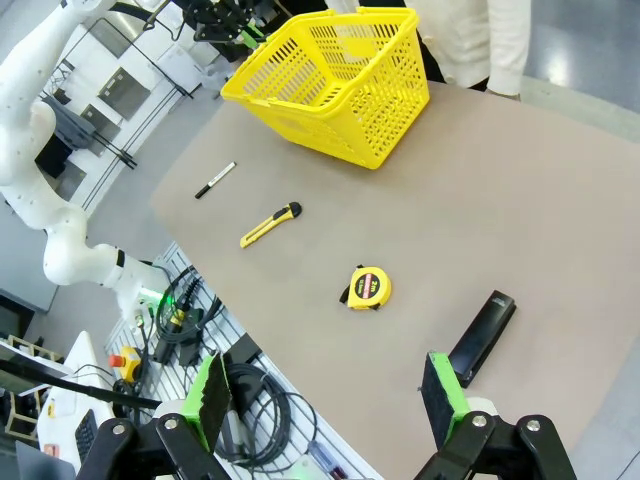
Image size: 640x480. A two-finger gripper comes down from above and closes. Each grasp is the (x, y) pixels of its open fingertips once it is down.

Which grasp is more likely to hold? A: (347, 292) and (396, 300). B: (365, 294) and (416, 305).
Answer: A

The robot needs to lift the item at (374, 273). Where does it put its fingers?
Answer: [[368, 264], [369, 319]]

